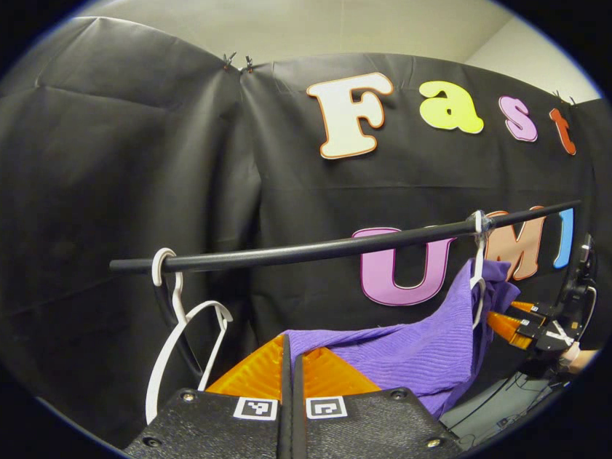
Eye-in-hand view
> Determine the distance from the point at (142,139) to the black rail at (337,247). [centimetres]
The distance of the point at (142,139) from the black rail at (337,247) is about 44 centimetres.
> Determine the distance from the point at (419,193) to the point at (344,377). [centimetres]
The distance of the point at (419,193) from the point at (344,377) is about 61 centimetres.
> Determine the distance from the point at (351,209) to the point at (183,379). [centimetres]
The distance of the point at (351,209) from the point at (183,379) is about 67 centimetres.
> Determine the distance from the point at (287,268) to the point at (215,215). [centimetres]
The distance of the point at (287,268) from the point at (215,215) is about 28 centimetres.
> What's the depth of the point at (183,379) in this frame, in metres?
Measured from the camera, the point at (183,379) is 0.37 metres away.
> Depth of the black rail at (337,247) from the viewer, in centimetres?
In camera coordinates, the black rail at (337,247) has a depth of 20 centimetres.
